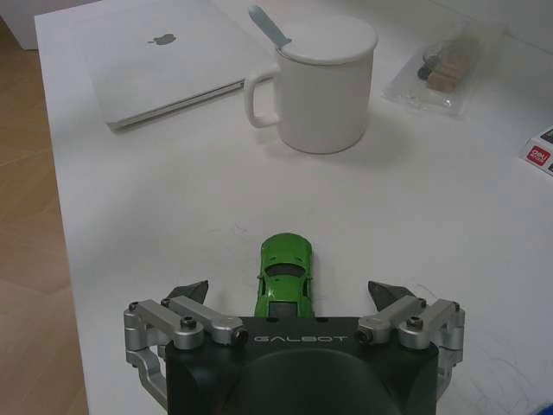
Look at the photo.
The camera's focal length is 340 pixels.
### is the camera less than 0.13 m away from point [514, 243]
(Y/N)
N

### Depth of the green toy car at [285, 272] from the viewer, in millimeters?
231 mm

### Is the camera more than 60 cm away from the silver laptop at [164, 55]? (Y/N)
N

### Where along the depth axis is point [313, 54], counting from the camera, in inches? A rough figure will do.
10 in

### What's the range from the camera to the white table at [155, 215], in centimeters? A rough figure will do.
29 cm

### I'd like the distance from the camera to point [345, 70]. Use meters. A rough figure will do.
0.27 m

